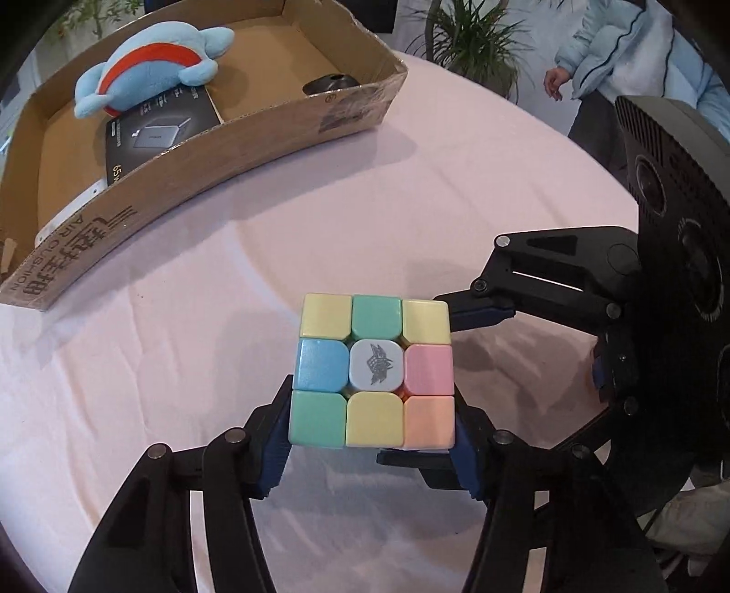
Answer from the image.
Prompt: closest to cam between the spot at pixel <331, 190> and the spot at pixel <284, 412>?
A) the spot at pixel <284, 412>
B) the spot at pixel <331, 190>
Response: A) the spot at pixel <284, 412>

Prompt: I want to know how far the spot at pixel <287, 158> is from the camera.
A) 245 millimeters
B) 125 millimeters
Response: A) 245 millimeters

Prompt: What's the distance from my viewpoint to the spot at pixel <417, 193>?
A) 237 millimeters
B) 80 millimeters
C) 138 millimeters
Response: A) 237 millimeters

Prompt: Range to the spot at pixel <266, 308>?
A) 53 millimeters
B) 95 millimeters
C) 171 millimeters
D) 307 millimeters
Response: C) 171 millimeters

Prompt: Tell me the distance from the camera to the spot at pixel <579, 423>.
A) 308 millimeters
B) 151 millimeters
Response: B) 151 millimeters

Prompt: Give me the depth of the spot at pixel <508, 328>.
A) 181 millimeters
B) 742 millimeters
C) 367 millimeters
D) 1501 millimeters
Response: A) 181 millimeters

